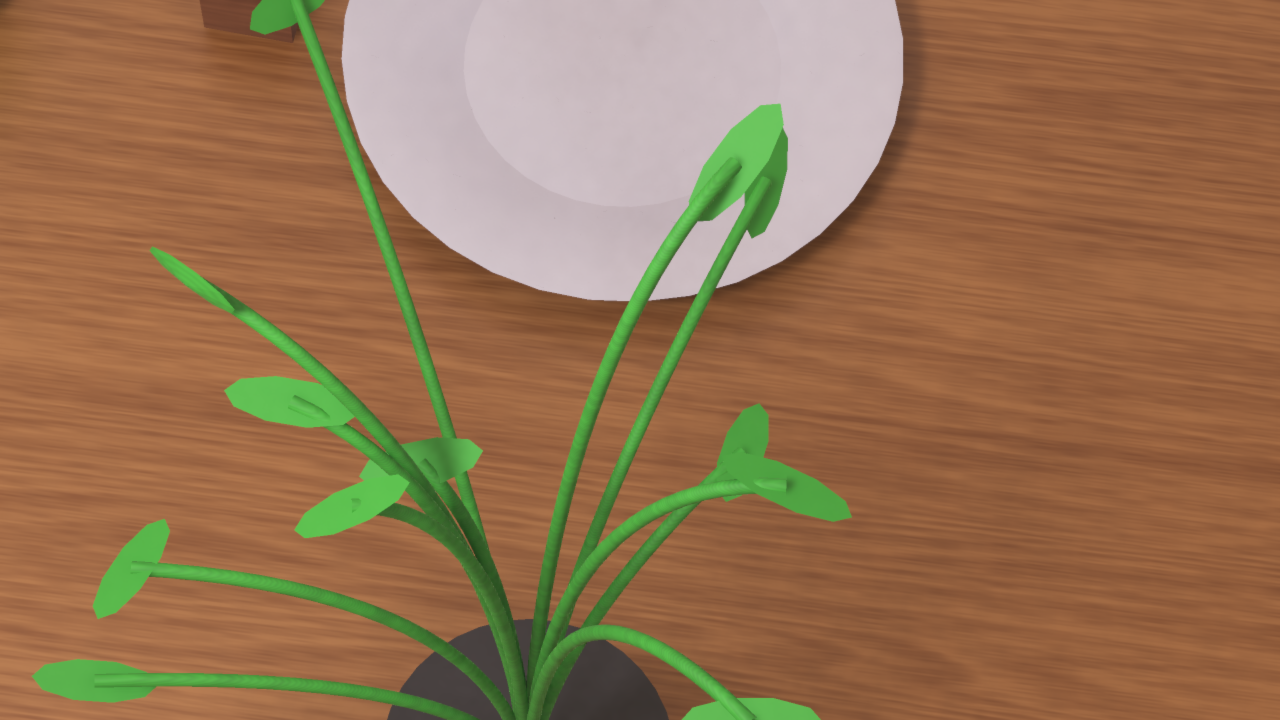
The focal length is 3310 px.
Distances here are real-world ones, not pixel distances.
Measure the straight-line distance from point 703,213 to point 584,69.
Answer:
17.1 inches
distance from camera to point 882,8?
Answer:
47.7 inches
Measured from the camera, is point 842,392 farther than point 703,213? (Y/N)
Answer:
Y
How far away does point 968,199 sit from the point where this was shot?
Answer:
47.2 inches
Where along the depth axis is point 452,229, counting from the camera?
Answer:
46.0 inches
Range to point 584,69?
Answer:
47.7 inches
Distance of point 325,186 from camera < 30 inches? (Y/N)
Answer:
N
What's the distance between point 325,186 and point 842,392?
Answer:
7.9 inches
